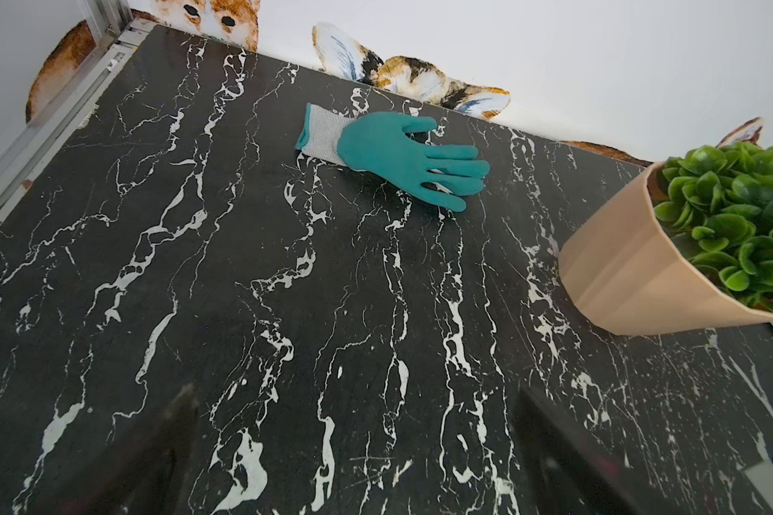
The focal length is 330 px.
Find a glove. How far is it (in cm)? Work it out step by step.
Location: (368, 144)
Opposite edges: (306, 112), (482, 180)
Size in pixels = √((482 - 306)² + (180 - 112)²) = 189 px
Real size ≈ 21.4 cm
Depth = focal length × real size / size in pixels = 330 × 21.4 / 189 = 37.4 cm
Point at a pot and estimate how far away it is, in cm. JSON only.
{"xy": [630, 282], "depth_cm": 27.9}
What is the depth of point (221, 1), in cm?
41.9
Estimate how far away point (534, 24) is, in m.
0.405
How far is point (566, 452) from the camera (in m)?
0.073
